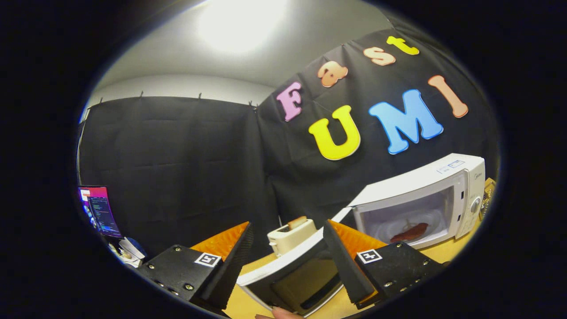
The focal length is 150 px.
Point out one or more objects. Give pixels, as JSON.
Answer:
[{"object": "wooden desk", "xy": [448, 252]}, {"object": "swung-open white microwave door", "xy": [292, 274]}, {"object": "reddish-brown food", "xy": [409, 231]}, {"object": "white box-shaped microwave", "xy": [420, 200]}]

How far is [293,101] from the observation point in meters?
1.01

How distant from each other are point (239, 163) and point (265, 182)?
0.843 ft

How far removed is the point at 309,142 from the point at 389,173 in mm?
534

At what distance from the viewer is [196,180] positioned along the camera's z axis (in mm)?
796

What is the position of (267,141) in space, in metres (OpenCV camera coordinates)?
(-0.165, -0.221, 1.157)

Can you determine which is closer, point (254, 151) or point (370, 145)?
point (370, 145)

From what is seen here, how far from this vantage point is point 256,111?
131.2 centimetres

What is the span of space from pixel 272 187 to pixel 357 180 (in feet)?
2.05

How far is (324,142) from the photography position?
2.770 ft

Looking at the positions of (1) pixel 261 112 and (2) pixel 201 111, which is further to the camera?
(1) pixel 261 112

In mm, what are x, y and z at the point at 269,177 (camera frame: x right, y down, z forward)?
(-141, 109, 1119)

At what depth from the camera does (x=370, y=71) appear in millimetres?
580

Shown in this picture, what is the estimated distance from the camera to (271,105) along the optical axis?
3.862 ft

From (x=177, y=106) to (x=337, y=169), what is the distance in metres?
1.34

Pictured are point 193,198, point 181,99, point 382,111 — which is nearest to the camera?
point 382,111

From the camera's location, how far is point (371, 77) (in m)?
0.59

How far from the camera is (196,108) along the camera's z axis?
3.170ft
